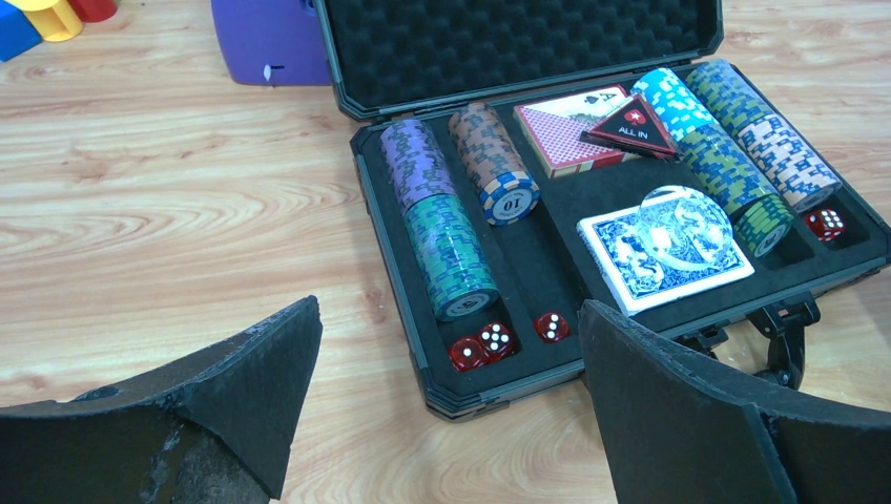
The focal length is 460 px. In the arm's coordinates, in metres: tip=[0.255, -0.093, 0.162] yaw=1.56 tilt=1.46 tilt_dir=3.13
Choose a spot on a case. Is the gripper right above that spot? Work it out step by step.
Case: pixel (425, 55)
Spot straight below the gripper: (442, 395)
Gap right in the picture ≈ -0.020 m
Gap up in the picture ≈ 0.250 m
Picture right, in the arm's axes = (cos(yaw), sin(yaw)) = (cos(1.56), sin(1.56)) = (0.011, 1.000)
Picture up, in the arm's axes = (-sin(yaw), cos(yaw)) = (-1.000, 0.011)
Move = gap right × picture right + gap up × picture up = -0.020 × (0.011, 1.000) + 0.250 × (-1.000, 0.011) = (-0.250, -0.017) m
Target = tip + move = (0.255, -0.093) + (-0.250, -0.017) = (0.005, -0.110) m
Length of the move = √((-0.250)² + (-0.017)²) = 0.251 m
Lined up (within 0.02 m)? 0.251 ≥ 0.02, so no
